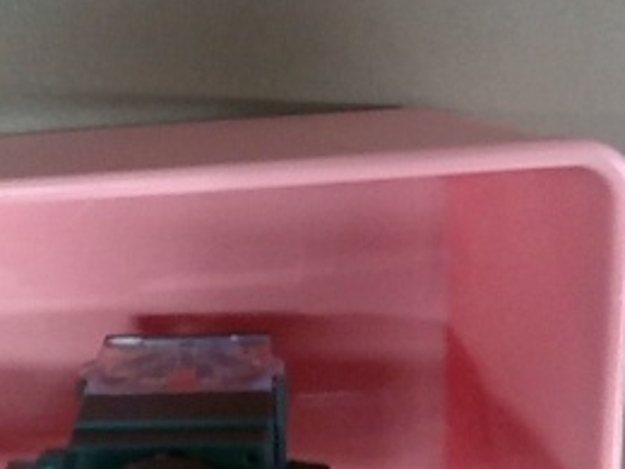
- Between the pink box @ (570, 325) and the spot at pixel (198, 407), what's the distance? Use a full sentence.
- The spot at pixel (198, 407) lies at a distance from the pink box @ (570, 325) of about 62 mm.
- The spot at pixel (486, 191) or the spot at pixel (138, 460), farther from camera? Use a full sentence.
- Between the spot at pixel (486, 191) and the spot at pixel (138, 460), the one lying at greater depth is the spot at pixel (486, 191).
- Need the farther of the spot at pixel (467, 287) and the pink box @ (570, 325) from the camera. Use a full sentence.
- Between the spot at pixel (467, 287) and the pink box @ (570, 325), the greater distance from the camera belongs to the spot at pixel (467, 287).
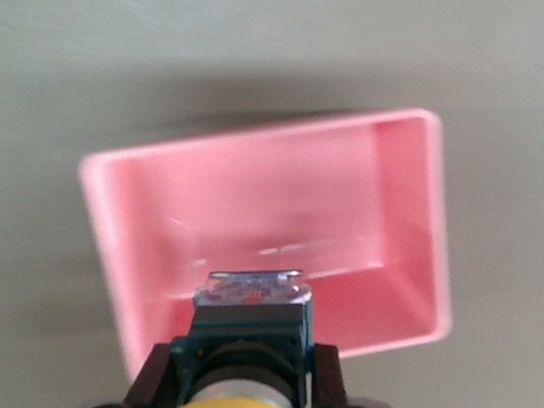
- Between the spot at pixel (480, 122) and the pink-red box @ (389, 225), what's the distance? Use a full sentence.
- The pink-red box @ (389, 225) lies at a distance from the spot at pixel (480, 122) of about 78 mm.
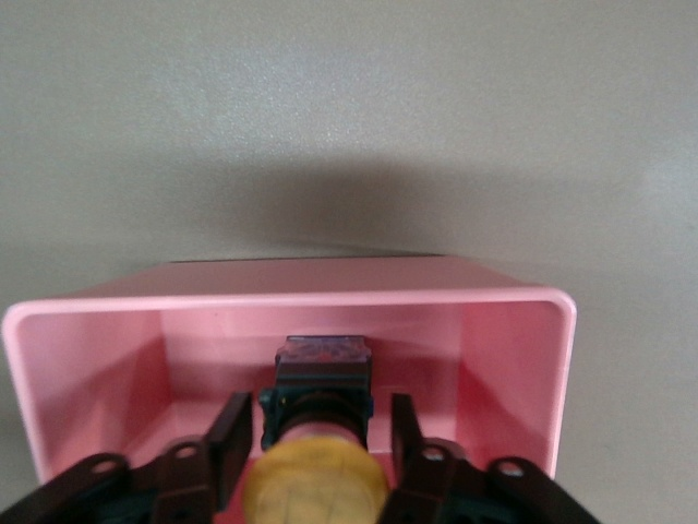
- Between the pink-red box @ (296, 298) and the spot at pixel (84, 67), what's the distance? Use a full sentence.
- The spot at pixel (84, 67) lies at a distance from the pink-red box @ (296, 298) of about 129 mm.
